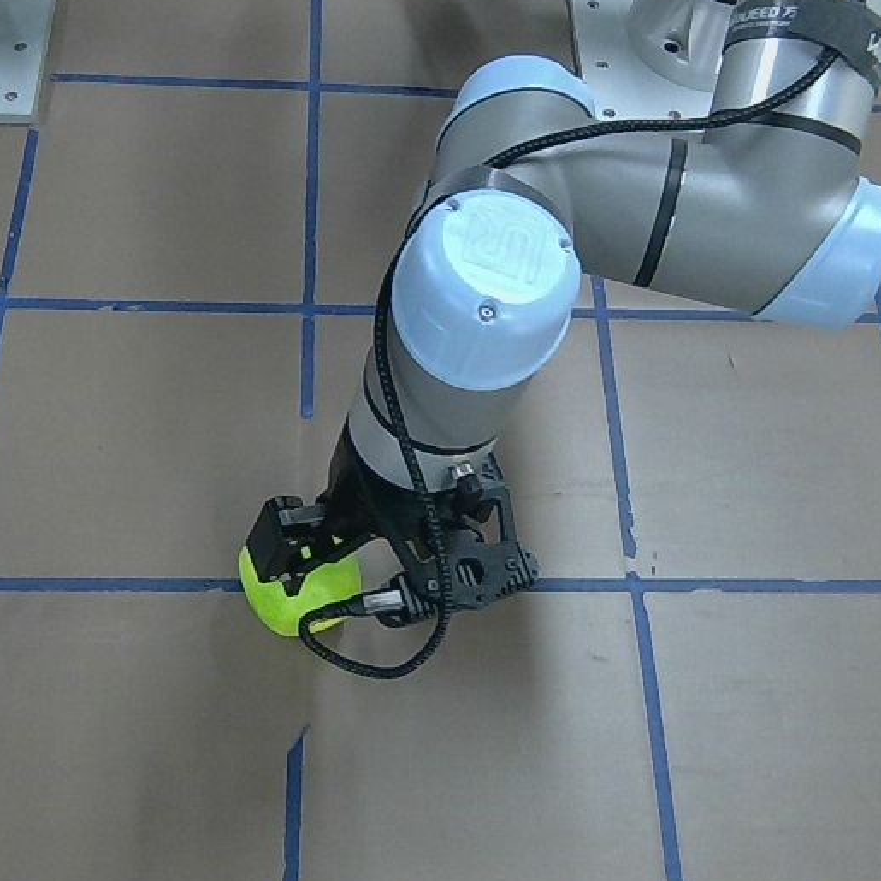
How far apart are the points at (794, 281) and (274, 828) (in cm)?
47.4
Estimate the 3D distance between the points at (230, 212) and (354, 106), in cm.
16.4
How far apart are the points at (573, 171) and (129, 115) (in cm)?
61.4
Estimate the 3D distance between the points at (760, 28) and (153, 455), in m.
0.537
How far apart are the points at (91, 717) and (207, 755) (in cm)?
8.3
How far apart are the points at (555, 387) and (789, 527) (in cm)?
20.6
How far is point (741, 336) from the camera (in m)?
0.976
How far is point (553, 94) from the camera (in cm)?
58.5
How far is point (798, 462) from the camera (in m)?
0.922
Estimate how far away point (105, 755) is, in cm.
78.8
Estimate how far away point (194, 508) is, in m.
0.875
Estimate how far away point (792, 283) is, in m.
0.562
